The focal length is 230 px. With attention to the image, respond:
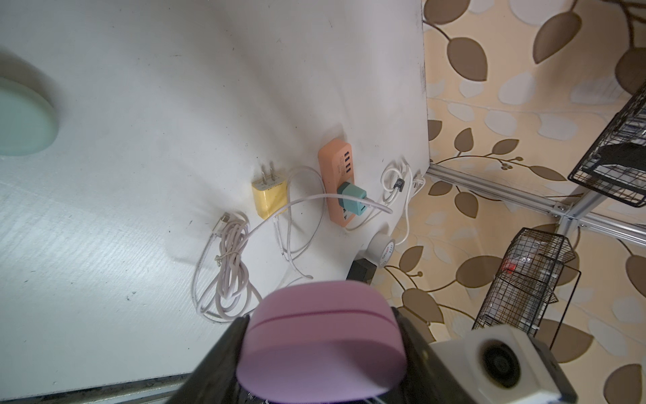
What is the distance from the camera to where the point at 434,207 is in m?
0.840

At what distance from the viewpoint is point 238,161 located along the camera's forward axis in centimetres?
26.2

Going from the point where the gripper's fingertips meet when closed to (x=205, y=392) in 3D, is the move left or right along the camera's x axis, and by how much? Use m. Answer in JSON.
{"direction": "left", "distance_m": 0.032}

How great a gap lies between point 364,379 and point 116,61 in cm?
24.0

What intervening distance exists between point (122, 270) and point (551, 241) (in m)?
0.848

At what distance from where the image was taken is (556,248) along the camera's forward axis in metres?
0.571

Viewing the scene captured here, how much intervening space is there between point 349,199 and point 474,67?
41.9cm

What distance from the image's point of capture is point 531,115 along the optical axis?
1.666 feet

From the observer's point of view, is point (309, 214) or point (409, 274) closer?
point (309, 214)

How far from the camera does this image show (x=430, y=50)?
20.27 inches

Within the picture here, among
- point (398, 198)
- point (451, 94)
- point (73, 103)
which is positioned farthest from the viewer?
point (398, 198)

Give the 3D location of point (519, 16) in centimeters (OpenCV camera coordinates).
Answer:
(34.0, -29.7, 38.5)

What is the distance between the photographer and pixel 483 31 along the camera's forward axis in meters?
0.432

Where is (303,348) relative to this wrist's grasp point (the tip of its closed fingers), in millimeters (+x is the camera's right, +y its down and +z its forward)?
(-6, -7, -24)

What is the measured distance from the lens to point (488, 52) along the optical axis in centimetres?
45.5

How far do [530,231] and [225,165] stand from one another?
2.402ft

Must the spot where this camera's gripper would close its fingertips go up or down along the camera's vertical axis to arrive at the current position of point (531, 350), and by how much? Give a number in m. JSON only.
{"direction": "down", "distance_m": 0.038}

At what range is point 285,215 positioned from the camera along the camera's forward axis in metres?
0.354

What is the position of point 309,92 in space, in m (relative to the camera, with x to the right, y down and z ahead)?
(-0.016, -0.138, 0.303)

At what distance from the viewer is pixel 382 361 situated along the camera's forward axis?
0.075 m

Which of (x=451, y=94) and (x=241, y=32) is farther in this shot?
(x=451, y=94)

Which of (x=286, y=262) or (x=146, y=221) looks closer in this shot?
(x=146, y=221)

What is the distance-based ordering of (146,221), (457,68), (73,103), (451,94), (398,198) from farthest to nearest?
1. (398,198)
2. (451,94)
3. (457,68)
4. (146,221)
5. (73,103)

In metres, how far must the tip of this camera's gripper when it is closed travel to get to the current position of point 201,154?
0.205

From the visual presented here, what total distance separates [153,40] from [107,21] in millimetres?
26

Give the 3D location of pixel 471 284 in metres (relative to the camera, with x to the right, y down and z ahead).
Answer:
(0.461, 0.240, 0.695)

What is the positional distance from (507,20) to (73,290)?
2.260ft
